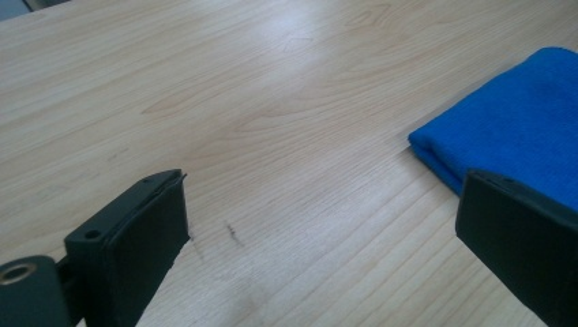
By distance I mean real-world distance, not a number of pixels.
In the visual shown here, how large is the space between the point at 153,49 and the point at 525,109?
29.1 centimetres

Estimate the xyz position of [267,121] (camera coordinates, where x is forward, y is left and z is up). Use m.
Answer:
(0.216, 0.016, 0.030)

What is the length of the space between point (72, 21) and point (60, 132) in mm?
137

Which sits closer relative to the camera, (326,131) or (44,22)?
(326,131)

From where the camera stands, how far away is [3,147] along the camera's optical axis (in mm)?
201

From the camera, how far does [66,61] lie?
24.6 centimetres

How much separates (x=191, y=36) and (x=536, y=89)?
0.276 metres

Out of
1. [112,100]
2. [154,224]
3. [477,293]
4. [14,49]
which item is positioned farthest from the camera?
[14,49]

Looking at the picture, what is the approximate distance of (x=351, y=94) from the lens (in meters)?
0.230

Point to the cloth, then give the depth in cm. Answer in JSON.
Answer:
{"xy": [509, 134], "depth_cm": 19.1}

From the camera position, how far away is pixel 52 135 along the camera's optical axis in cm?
20.7

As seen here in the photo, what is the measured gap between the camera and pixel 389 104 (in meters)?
0.226

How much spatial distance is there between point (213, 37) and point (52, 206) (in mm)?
181

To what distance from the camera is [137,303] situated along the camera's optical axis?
6.9cm

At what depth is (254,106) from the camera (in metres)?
0.223

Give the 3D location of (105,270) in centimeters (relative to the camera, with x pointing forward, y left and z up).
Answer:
(5.9, 3.7, -2.2)

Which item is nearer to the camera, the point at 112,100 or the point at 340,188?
the point at 340,188

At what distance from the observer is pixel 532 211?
0.067m
